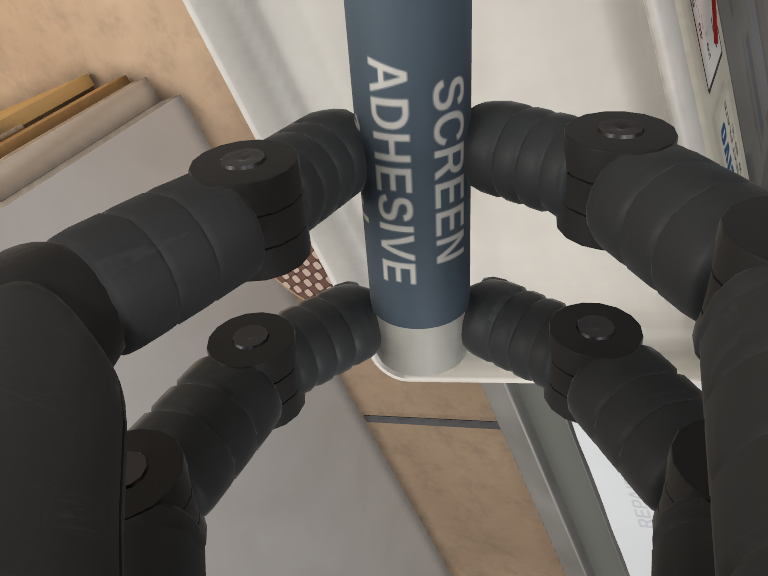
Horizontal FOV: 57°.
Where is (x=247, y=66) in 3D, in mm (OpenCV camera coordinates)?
(-44, -72, 229)

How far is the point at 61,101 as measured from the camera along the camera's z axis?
1.591m

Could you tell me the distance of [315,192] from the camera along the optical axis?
0.108 metres

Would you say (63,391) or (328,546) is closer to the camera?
(63,391)

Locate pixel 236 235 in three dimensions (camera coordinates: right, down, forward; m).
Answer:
(-0.020, -0.007, 0.095)

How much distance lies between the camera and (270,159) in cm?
10.3

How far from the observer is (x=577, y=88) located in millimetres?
193

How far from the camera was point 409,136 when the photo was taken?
0.363ft

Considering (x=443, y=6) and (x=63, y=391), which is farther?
(x=443, y=6)

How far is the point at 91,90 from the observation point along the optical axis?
169.7cm

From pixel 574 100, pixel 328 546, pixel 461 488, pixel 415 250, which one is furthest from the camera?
pixel 461 488

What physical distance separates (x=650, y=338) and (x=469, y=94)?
0.146m

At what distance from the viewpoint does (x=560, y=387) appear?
126 millimetres

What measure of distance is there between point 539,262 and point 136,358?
1330 millimetres

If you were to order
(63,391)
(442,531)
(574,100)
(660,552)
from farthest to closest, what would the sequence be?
1. (442,531)
2. (574,100)
3. (660,552)
4. (63,391)

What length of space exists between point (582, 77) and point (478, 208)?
56mm

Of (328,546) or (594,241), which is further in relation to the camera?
(328,546)

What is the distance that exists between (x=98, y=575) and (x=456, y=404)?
1.774 meters

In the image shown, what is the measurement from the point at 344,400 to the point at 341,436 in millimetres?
98

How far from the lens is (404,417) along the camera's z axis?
192.2 cm

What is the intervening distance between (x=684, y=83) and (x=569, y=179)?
85mm

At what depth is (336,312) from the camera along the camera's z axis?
0.135 m

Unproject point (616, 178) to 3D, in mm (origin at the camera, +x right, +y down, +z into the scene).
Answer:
(32, -15, 96)
